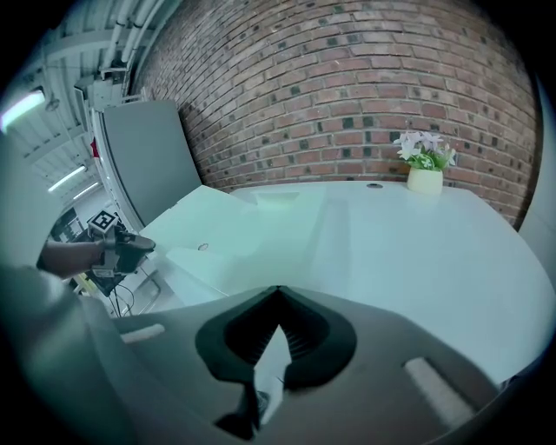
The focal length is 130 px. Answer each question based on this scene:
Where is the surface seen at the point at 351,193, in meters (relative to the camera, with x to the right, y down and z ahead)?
(0.254, -0.093, 0.396)

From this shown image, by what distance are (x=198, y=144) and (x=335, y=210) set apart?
1.013 meters

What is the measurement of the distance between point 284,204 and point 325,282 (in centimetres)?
25.1

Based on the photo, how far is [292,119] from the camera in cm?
48.4

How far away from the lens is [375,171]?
17.54 inches

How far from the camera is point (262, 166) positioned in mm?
680

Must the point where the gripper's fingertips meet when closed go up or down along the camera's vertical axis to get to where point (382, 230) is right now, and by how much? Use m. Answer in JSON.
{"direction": "up", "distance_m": 0.033}

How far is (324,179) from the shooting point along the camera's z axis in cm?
57.2

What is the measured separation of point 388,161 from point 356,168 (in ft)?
0.449

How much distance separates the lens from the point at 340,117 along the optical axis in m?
0.400

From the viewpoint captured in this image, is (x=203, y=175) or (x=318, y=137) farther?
(x=203, y=175)

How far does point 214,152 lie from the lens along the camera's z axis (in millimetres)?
775

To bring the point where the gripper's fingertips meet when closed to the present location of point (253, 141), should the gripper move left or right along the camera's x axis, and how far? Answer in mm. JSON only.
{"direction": "left", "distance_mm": 110}

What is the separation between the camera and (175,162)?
702mm

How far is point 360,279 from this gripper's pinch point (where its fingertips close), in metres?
0.144

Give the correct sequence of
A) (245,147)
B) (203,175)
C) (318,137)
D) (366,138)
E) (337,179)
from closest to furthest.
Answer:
1. (366,138)
2. (318,137)
3. (337,179)
4. (245,147)
5. (203,175)

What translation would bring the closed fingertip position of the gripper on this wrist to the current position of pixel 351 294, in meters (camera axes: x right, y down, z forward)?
(0.108, 0.045, 0.041)

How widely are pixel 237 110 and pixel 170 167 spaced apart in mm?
545

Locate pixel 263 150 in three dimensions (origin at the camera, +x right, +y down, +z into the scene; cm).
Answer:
(-6.1, -36.4, 62.7)

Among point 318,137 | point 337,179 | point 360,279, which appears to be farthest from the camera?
point 337,179

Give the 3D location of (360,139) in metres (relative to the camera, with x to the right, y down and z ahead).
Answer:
(0.333, -0.321, 0.412)

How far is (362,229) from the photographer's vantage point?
0.809ft

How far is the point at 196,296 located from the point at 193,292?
1.6cm

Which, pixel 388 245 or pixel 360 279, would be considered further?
pixel 388 245

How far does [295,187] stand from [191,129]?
896 millimetres

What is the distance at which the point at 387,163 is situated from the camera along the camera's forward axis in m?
0.406

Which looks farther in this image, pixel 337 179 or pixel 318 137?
pixel 337 179
